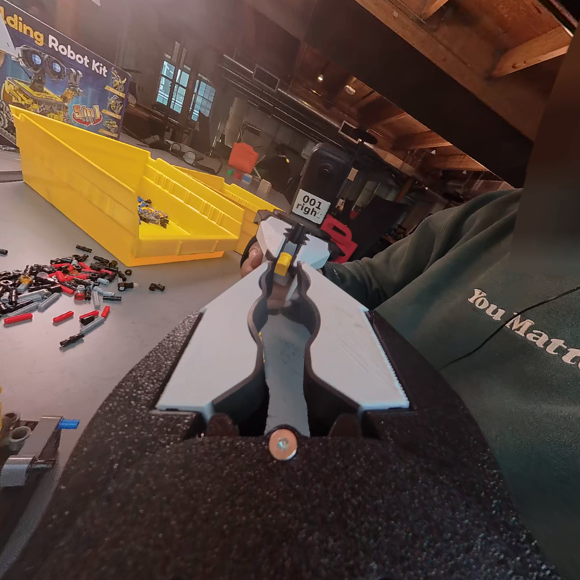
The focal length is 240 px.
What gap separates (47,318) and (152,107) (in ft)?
16.435

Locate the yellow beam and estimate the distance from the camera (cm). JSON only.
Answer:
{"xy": [283, 263], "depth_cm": 15.4}

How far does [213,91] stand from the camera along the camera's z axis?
4.352 meters

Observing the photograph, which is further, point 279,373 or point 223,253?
point 223,253

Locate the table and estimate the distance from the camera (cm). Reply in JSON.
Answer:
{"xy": [77, 370], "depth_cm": 18.6}

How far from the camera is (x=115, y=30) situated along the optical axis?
524mm

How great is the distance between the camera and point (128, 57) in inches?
21.74

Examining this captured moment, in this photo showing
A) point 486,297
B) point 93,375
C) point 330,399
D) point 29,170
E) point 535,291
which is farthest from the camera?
point 29,170

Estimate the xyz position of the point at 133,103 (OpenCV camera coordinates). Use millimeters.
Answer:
(-2474, -2949, 3833)

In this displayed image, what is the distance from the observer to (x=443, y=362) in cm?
25.3

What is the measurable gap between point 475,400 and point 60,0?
34.99 inches

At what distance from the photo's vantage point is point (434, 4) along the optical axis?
269.7 centimetres

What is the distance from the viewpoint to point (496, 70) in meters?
3.107

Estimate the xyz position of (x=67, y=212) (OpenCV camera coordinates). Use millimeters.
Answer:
(-318, -112, 349)

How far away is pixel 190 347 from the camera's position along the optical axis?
0.263 feet

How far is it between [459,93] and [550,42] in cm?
85.4

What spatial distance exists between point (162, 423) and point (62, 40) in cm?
71.8

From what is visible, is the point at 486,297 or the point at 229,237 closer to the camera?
the point at 486,297

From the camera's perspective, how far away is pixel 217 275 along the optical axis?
41.5cm
